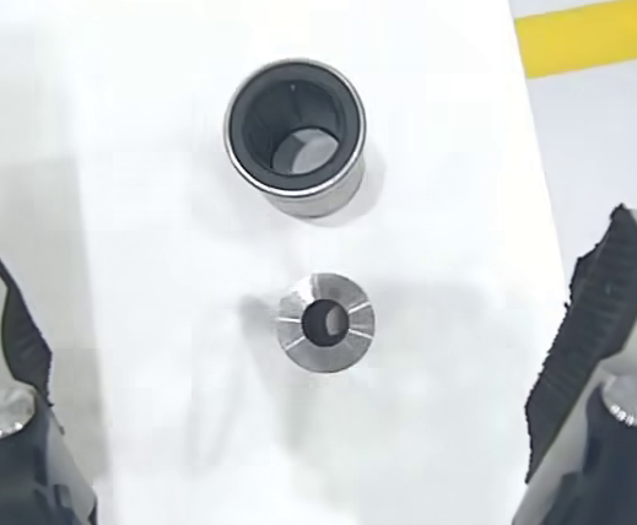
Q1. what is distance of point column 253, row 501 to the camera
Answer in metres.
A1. about 0.274 metres

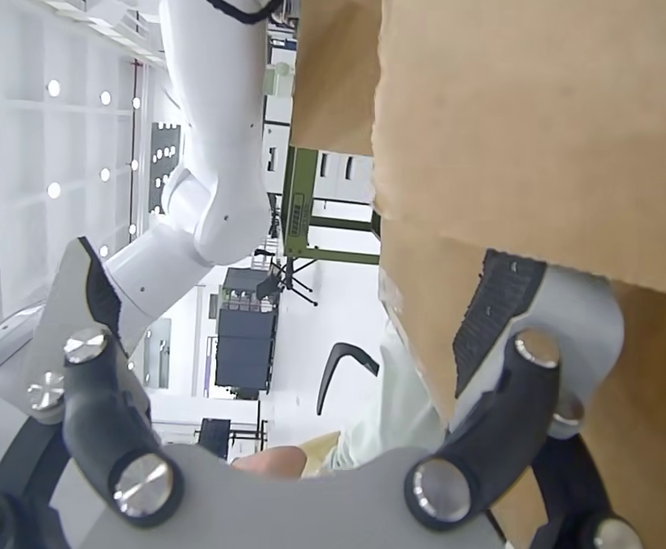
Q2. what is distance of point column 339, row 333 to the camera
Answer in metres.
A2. about 3.436 metres

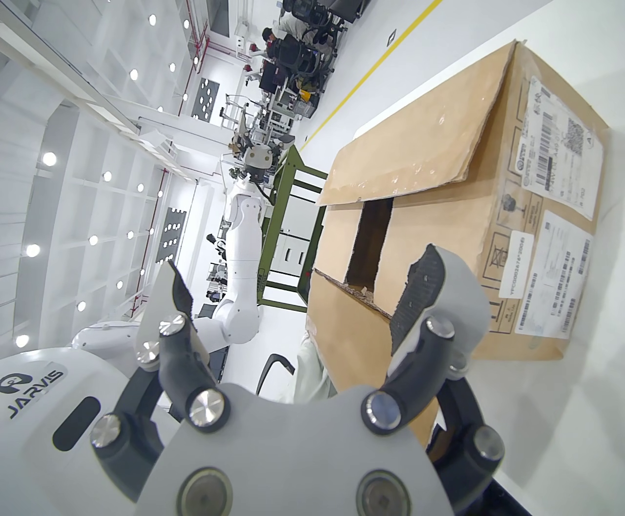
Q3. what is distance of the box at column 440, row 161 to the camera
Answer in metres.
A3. about 0.190 metres

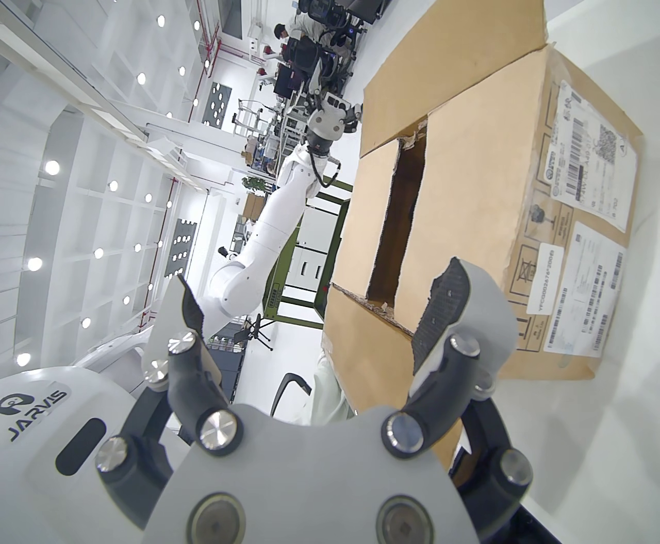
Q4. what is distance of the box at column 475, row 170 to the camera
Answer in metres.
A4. about 0.192 metres

